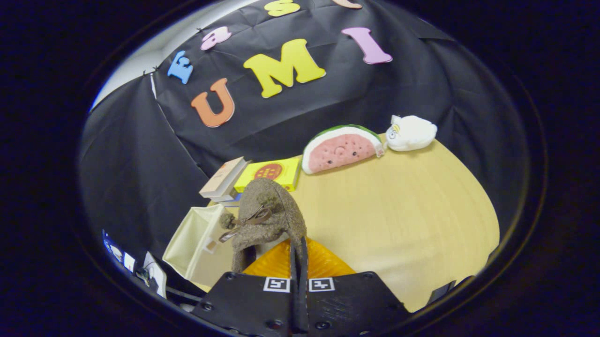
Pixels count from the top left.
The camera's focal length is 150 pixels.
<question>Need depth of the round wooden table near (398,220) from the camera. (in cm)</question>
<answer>It's roughly 28.3 cm from the lens.</answer>
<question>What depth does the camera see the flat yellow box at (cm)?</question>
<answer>The flat yellow box sits about 60.7 cm away.</answer>
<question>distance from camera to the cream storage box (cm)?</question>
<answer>Around 34.3 cm.</answer>
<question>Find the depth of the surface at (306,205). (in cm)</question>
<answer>45.7 cm, roughly.</answer>
